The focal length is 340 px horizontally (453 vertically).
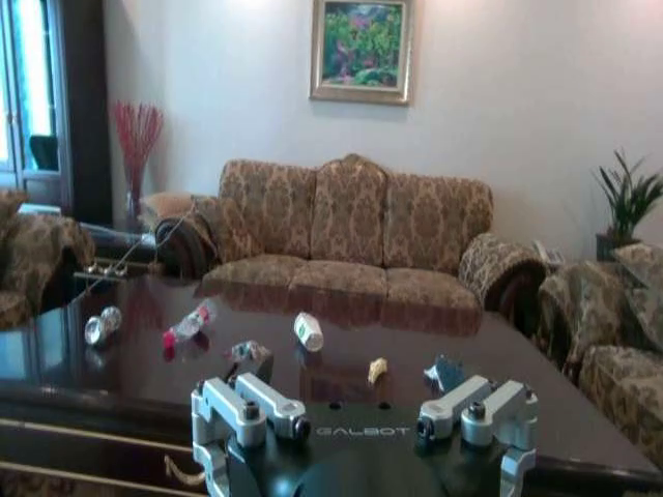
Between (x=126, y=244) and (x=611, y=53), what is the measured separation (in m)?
3.63

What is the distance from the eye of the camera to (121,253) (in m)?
2.21

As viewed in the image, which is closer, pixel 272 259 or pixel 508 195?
pixel 272 259

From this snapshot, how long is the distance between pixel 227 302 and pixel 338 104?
183.0cm

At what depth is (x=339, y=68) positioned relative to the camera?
108.09 inches

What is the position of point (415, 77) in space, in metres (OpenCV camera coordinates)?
(0.650, -1.065, 2.689)

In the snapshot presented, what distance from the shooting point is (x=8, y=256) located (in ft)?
5.11

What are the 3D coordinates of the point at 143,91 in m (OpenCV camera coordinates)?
(-1.700, -1.080, 2.961)

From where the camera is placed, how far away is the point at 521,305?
187.7 cm

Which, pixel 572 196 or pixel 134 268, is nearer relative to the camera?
pixel 134 268

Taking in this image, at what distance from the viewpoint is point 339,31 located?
8.862 ft

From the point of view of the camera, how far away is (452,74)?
2.65 metres

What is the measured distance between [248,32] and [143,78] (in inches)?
39.46

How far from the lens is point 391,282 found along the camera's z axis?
2.11m

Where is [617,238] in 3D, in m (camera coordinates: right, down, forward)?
(2.021, -0.081, 2.377)

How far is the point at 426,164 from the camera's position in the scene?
2.75 metres

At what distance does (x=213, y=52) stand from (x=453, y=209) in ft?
7.22

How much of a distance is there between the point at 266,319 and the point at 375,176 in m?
1.57

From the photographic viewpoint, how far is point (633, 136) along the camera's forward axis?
2547 millimetres

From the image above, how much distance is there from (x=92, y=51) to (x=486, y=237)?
3322mm

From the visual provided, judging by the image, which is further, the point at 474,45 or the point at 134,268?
the point at 474,45
